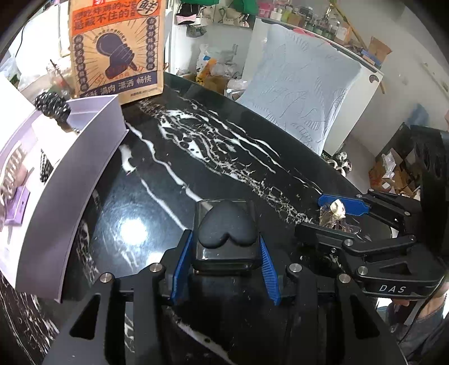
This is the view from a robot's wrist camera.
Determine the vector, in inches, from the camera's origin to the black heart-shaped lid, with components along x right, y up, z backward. [0.1, -0.7, -4.0]
